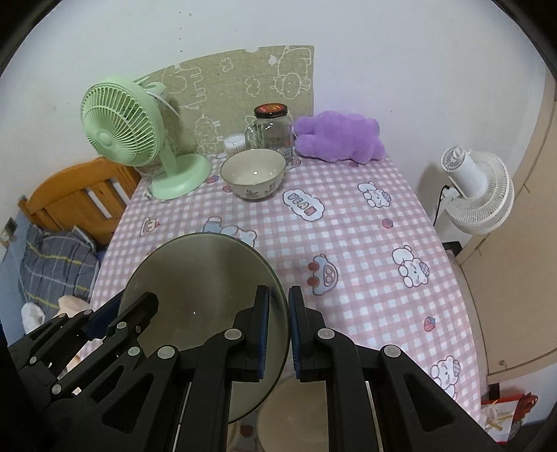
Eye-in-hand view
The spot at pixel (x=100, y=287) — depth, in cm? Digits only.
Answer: 31.8
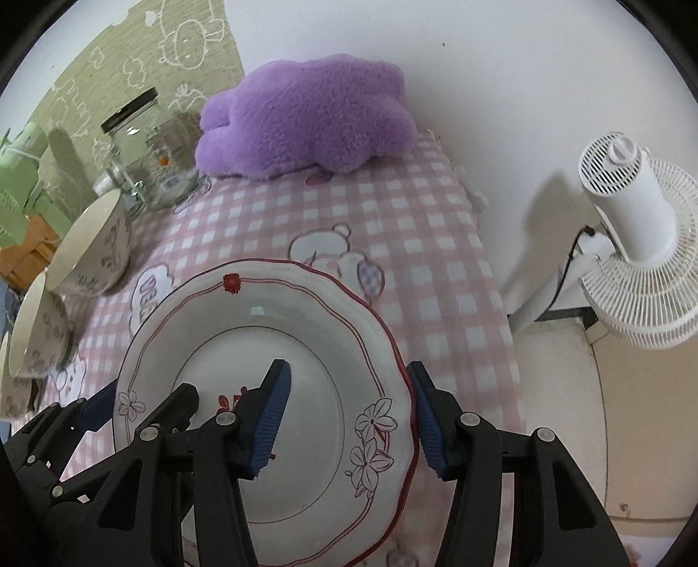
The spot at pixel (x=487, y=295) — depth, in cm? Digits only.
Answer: 15.4
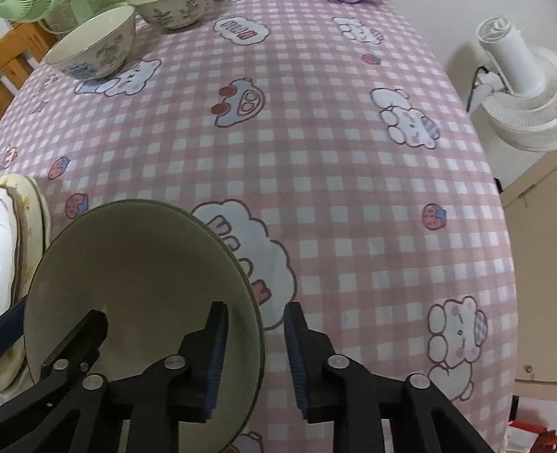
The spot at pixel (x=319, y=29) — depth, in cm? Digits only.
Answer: 27.8
